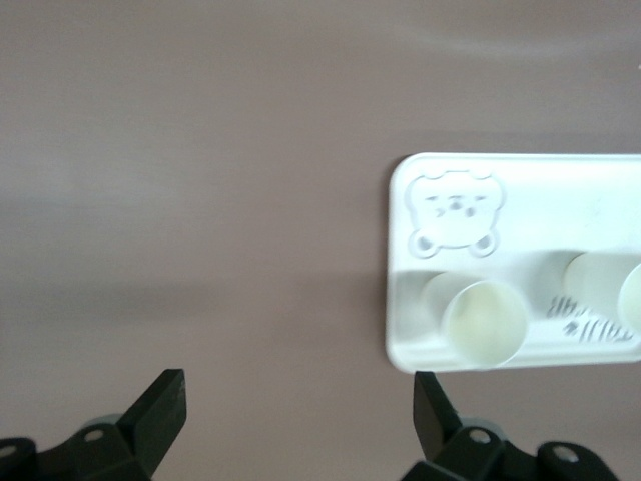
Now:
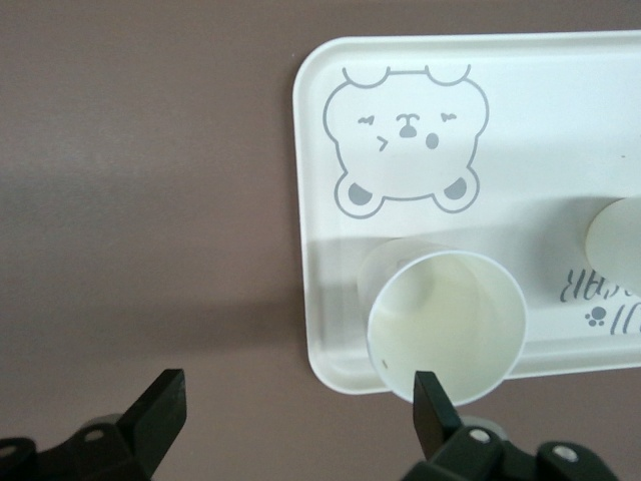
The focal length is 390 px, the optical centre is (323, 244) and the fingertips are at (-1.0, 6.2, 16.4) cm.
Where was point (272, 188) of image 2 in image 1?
[370, 237]
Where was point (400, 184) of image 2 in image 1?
[449, 238]
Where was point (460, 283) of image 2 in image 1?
[487, 302]
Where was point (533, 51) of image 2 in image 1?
[531, 163]
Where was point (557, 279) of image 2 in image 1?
[545, 302]
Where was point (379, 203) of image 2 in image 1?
[436, 249]
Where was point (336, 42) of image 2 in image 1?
[419, 155]
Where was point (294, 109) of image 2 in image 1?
[391, 192]
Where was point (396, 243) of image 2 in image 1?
[446, 274]
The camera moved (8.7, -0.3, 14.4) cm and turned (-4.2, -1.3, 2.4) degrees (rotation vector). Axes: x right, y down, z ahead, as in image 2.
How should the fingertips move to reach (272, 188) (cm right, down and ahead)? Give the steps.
In image 1: (370, 237)
Lens distortion: small
Without the rotation = (370, 237) rotated by (4.2, 1.3, -2.4) degrees = (378, 206)
Shift in x = 378 - 272 = 106 px
Pixels from centre = 378 - 323 = 55 px
Depth = (focal length * move right - pixels from centre * move ahead) / shift = (390 * 8.7 - 55 * 14.4) / 106 = (3393 - 792) / 106 = 2601 / 106 = 24.5 cm
Right of the camera = (x - centre x) * depth / focal length = (272 - 323) * 24.5 / 390 = -3.2 cm
Down from the camera = (y - centre y) * depth / focal length = (188 - 244) * 24.5 / 390 = -3.5 cm
Offset = (right, down, depth) - fingertips = (-3.2, -3.5, 24.5) - (-1.0, 6.2, 16.4) = (-2.2, -9.7, 8.1) cm
Between the fingers? no
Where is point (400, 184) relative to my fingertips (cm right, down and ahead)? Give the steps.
In image 1: (449, 238)
Lens distortion: small
Without the rotation = (449, 238) rotated by (4.2, 1.3, -2.4) degrees = (458, 204)
Shift in x = 458 - 400 = 58 px
Pixels from centre = 458 - 323 = 135 px
Depth = (focal length * move right - pixels from centre * move ahead) / shift = (390 * 8.7 - 135 * 14.4) / 58 = (3393 - 1944) / 58 = 1449 / 58 = 25.0 cm
Right of the camera = (x - centre x) * depth / focal length = (400 - 323) * 25.0 / 390 = 4.9 cm
Down from the camera = (y - centre y) * depth / focal length = (184 - 244) * 25.0 / 390 = -3.8 cm
Offset = (right, down, depth) - fingertips = (4.9, -3.8, 25.0) - (-1.0, 6.2, 16.4) = (5.9, -10.0, 8.6) cm
Between the fingers? no
